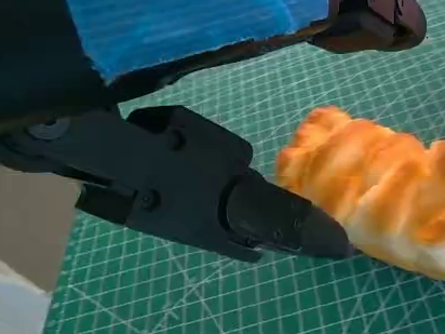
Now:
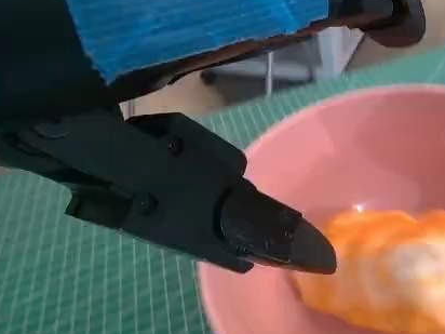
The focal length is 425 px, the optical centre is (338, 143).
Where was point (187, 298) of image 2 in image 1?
hidden
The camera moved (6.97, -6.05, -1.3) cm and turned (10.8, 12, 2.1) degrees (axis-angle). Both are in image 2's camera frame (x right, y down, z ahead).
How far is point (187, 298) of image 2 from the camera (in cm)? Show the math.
Same point in image 1: hidden, so can't triangulate
Estimated depth: about 27.6 cm
